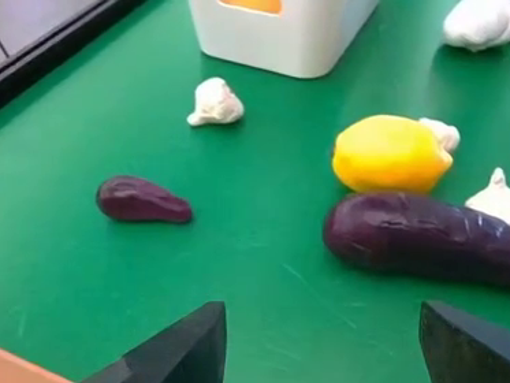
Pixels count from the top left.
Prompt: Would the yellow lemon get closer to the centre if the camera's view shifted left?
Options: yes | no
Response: no

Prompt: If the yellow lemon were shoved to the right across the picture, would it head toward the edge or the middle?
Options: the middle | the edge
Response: the edge

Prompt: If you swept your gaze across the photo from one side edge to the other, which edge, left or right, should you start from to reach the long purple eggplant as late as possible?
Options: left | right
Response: left

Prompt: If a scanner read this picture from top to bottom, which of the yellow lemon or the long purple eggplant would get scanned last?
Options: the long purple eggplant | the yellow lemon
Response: the long purple eggplant

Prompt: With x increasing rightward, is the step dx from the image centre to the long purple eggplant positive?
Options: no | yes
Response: yes

